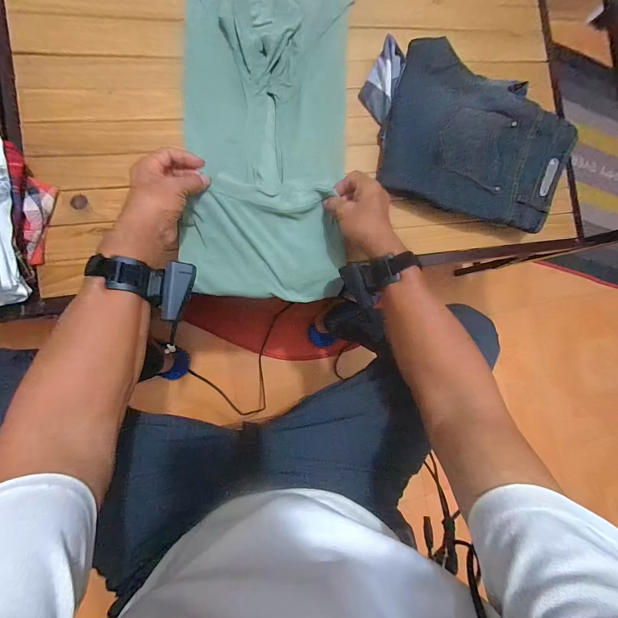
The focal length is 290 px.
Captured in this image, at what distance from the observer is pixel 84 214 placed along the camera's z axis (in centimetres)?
42.3

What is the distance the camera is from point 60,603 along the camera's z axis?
0.174m

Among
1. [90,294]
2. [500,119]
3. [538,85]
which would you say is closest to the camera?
[90,294]

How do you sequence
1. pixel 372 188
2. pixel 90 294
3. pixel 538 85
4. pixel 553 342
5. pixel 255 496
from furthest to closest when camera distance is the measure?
pixel 553 342 → pixel 538 85 → pixel 372 188 → pixel 255 496 → pixel 90 294

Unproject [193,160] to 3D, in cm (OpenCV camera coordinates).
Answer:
(-15.4, -19.8, 39.3)

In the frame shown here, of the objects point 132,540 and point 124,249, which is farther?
point 132,540

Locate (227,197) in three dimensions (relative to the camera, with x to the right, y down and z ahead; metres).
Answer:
(-0.117, -0.160, 0.424)

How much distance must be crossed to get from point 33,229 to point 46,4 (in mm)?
335

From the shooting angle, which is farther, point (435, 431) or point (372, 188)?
point (372, 188)

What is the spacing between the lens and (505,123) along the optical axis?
493mm

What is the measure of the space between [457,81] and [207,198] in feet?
1.474

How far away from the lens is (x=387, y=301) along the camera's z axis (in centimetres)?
37.9

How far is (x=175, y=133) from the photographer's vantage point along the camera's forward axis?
18.55 inches

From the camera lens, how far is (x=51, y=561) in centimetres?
17.9

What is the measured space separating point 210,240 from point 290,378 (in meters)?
0.519

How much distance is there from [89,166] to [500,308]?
115.9 cm

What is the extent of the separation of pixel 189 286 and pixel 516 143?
57.1cm

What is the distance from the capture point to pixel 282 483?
42.7cm

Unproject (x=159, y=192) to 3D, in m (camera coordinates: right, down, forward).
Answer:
(-0.175, -0.137, 0.344)

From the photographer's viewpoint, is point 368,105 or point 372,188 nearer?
point 372,188

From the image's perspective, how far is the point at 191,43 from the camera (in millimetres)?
443

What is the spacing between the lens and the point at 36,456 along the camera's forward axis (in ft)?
0.732

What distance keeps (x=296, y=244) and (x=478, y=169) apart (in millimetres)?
330
